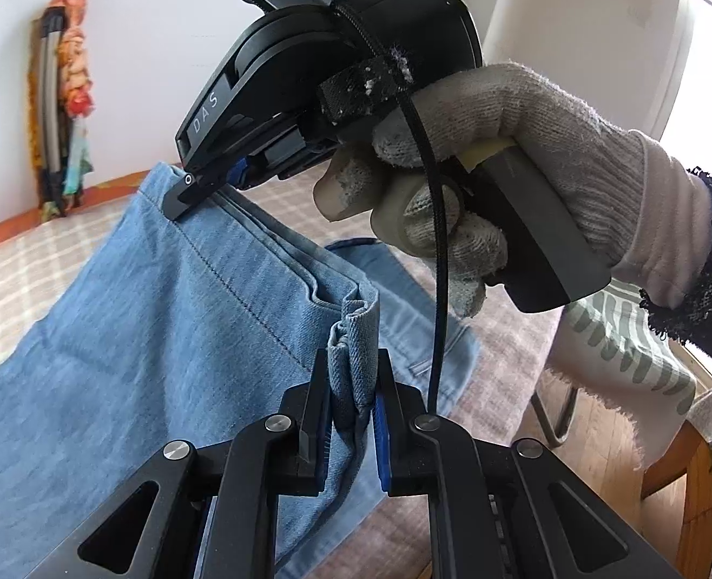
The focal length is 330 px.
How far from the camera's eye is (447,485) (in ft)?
0.184

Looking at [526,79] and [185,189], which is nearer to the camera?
[526,79]

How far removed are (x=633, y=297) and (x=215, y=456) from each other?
94.9 centimetres

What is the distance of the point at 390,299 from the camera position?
317 millimetres

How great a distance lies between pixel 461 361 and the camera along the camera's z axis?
281mm

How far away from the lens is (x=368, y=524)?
179mm

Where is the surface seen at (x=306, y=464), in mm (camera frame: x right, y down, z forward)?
(-11, 40, 68)

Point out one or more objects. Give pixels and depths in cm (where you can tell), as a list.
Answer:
- striped cushion (624, 363): 40.1 cm
- pants (356, 341)

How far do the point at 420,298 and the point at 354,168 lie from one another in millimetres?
233

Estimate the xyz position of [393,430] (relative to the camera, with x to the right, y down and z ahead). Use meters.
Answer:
(0.009, 0.035, 0.078)

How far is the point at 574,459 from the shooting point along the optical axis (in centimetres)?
62.7

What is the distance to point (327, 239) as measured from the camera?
0.414 meters

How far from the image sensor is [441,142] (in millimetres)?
85

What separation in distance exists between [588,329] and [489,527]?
534 millimetres

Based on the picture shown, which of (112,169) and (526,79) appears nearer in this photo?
(526,79)

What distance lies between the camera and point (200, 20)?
0.358 meters

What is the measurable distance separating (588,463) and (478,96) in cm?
93.4

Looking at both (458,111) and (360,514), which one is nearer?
(458,111)
